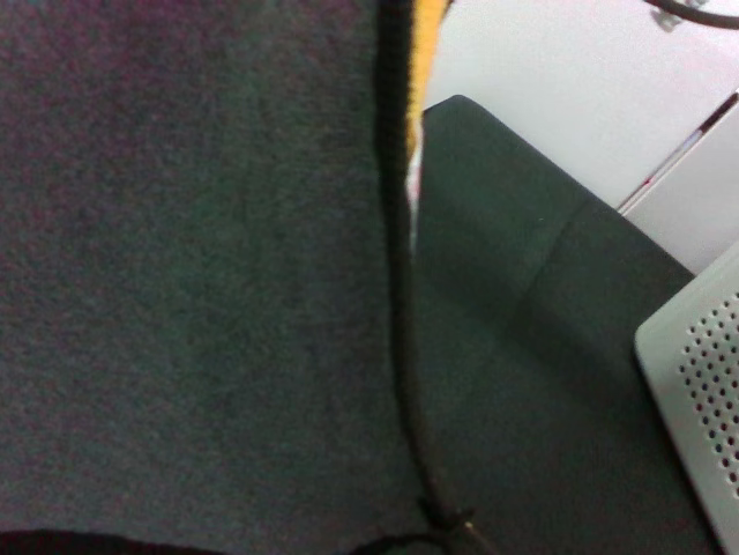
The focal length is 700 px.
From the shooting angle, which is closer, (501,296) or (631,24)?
(501,296)

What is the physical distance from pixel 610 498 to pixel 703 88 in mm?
360

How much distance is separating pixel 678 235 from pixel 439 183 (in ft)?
0.86

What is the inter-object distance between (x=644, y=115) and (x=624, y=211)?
91 millimetres

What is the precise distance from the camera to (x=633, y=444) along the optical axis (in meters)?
0.46

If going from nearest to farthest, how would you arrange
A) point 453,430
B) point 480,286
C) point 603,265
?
point 453,430
point 480,286
point 603,265

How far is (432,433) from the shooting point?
1.245 ft

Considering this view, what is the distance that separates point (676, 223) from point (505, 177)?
0.18 m

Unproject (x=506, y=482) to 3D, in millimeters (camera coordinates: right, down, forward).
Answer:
(70, 111, 384)

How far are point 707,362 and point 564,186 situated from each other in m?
0.23

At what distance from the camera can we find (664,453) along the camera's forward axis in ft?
1.54

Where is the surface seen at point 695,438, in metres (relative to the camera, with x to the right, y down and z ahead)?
(0.206, 0.103, 0.457)

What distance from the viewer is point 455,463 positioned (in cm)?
37.5

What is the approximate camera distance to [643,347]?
0.51m

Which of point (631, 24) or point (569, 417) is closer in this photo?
point (569, 417)

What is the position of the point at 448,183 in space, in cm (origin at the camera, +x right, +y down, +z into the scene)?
(5.5, -7.5, 54.3)

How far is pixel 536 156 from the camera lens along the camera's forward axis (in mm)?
647

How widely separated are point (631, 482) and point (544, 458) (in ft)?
0.22

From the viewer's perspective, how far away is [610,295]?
0.56 m

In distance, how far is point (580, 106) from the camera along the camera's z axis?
0.65 meters

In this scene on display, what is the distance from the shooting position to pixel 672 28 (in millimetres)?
576

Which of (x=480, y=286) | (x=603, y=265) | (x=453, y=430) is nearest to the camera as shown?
(x=453, y=430)

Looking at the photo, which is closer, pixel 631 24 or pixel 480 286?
pixel 480 286
